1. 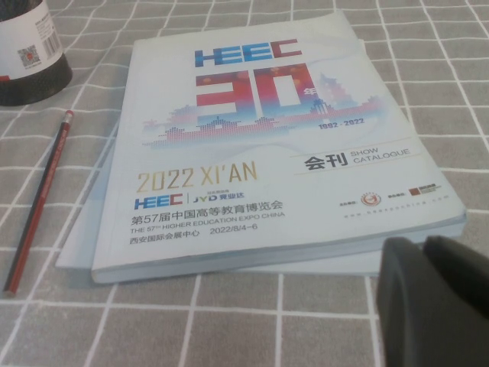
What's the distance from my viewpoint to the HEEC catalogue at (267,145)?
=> 321 millimeters
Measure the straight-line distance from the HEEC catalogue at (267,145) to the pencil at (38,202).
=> 163 millimeters
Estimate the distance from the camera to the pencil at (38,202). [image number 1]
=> 322 millimeters
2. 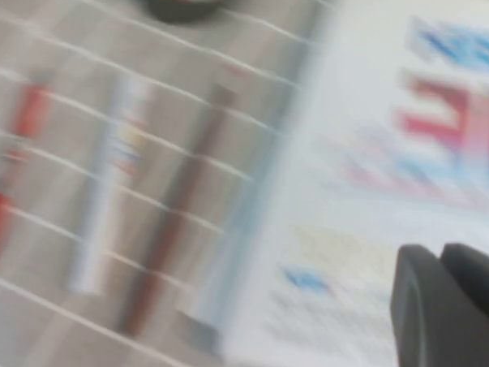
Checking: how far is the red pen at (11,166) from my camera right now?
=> 303 millimeters
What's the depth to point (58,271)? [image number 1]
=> 278 millimeters
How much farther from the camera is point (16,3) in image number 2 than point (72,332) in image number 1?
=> 116 millimeters
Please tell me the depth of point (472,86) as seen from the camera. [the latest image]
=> 310 millimeters
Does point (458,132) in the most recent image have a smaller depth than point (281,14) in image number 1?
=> yes
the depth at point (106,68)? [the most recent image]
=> 338 millimeters
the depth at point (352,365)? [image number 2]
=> 238 millimeters
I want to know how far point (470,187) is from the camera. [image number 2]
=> 281 millimeters
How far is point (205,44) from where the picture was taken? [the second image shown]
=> 353 millimeters
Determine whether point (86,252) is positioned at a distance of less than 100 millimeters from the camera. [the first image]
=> no
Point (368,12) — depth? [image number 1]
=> 490 millimeters
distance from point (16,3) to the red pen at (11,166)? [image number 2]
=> 137 millimeters
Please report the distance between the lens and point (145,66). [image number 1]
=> 421 millimeters
